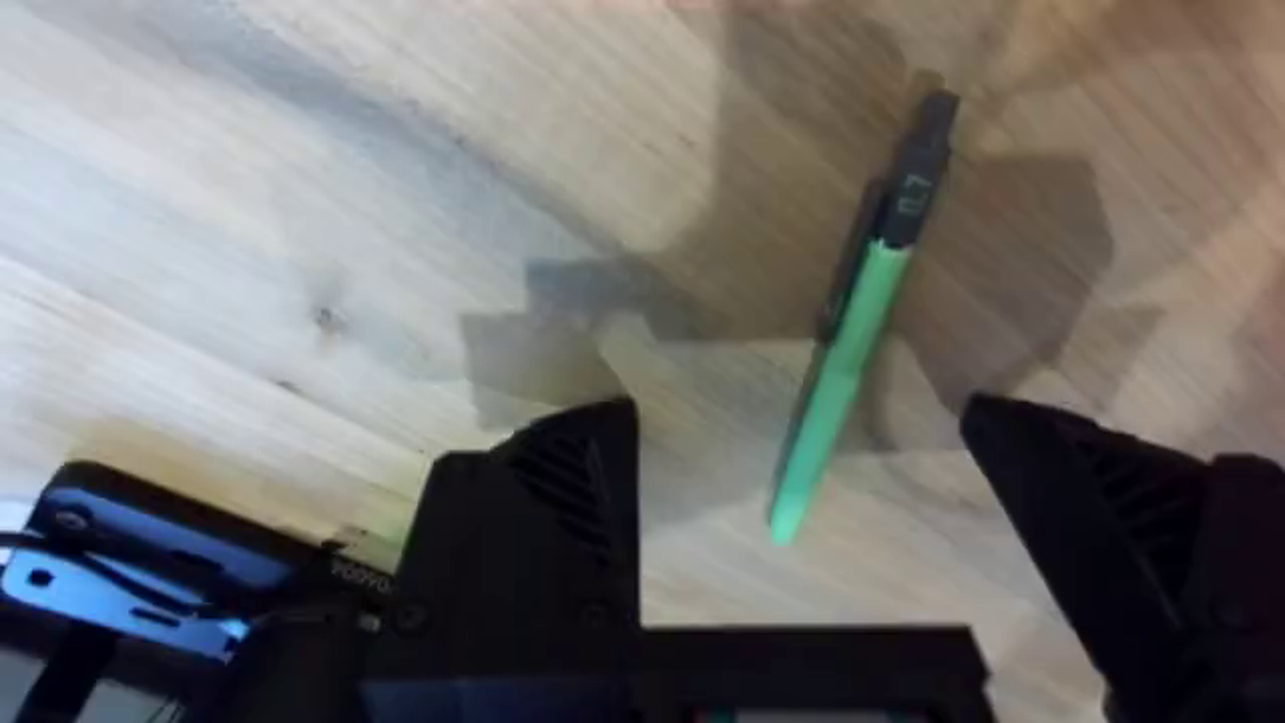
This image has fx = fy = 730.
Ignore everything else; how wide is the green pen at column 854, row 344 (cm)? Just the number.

1.5

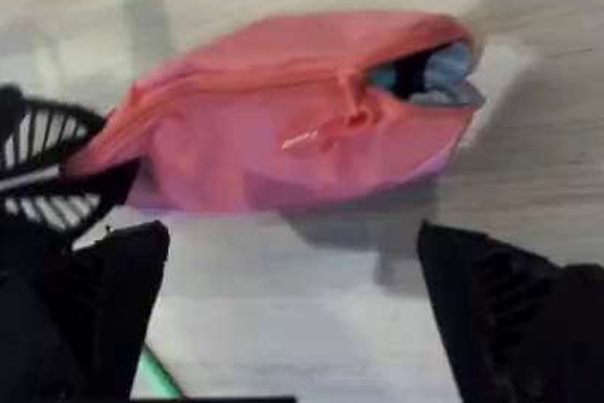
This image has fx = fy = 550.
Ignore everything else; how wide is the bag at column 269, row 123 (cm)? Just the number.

9.5

